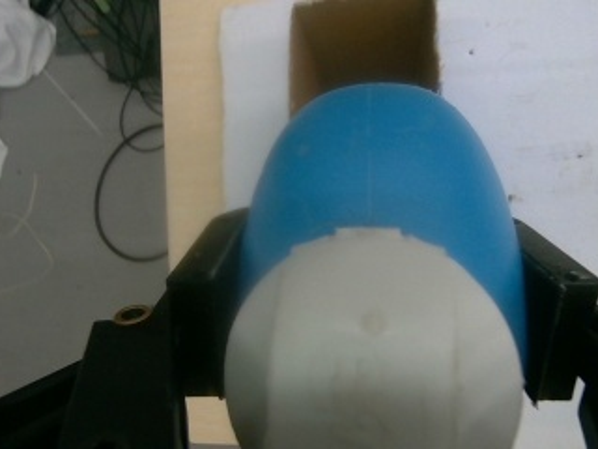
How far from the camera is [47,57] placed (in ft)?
4.32

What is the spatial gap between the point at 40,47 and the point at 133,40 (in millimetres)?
329

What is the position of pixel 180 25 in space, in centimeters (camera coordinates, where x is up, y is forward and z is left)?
(24.3, 50.2, 14.4)

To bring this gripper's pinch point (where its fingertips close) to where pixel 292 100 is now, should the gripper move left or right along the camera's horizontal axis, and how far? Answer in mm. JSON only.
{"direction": "left", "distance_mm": 21}

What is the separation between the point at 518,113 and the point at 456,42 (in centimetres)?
9.7

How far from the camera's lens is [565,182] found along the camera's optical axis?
378mm

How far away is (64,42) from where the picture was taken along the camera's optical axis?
51.44 inches

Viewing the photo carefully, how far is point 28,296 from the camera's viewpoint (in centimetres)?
130.6

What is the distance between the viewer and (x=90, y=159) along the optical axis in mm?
1271

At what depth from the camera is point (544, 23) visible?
0.39m

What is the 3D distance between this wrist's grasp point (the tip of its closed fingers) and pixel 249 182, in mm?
359

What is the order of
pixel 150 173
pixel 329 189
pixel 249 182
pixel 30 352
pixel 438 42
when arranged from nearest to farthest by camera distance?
pixel 329 189, pixel 438 42, pixel 249 182, pixel 150 173, pixel 30 352

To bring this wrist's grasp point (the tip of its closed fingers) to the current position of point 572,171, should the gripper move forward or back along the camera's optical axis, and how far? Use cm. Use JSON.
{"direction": "forward", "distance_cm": 26.4}

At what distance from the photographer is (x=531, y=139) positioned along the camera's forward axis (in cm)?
38.7

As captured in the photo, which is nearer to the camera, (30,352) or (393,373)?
(393,373)

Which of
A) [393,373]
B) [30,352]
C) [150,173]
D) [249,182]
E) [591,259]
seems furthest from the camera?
[30,352]

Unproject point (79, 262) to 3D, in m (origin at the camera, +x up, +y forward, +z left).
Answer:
(-0.117, 1.267, 0.663)

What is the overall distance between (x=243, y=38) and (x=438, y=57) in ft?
0.94

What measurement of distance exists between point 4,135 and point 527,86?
152.0 centimetres

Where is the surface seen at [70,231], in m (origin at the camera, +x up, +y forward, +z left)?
(-0.020, 1.279, 0.697)

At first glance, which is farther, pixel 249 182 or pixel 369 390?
pixel 249 182

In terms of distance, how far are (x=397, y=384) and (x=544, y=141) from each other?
41.5 centimetres

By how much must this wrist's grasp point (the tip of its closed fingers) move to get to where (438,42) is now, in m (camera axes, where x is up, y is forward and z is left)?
(0.126, 0.145, -0.074)

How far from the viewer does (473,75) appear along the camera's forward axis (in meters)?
0.40

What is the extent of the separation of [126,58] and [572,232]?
1.26 metres

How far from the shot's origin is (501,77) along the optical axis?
1.300 ft

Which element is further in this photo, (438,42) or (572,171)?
(572,171)
